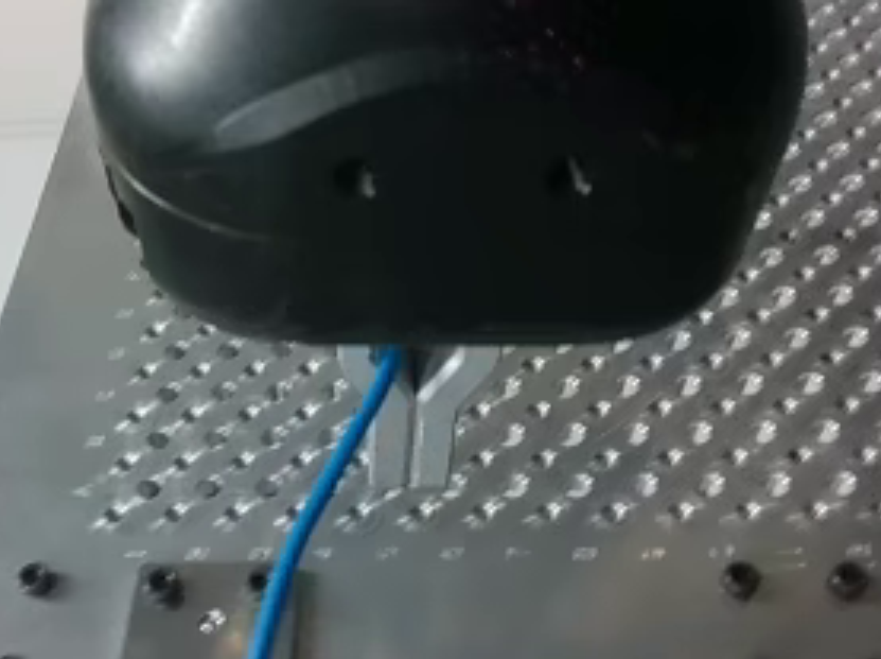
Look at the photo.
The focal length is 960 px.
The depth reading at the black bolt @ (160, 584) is 0.294 m.
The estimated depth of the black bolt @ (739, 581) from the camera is 0.285 m.
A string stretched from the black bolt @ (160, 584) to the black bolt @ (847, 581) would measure 0.202 m.
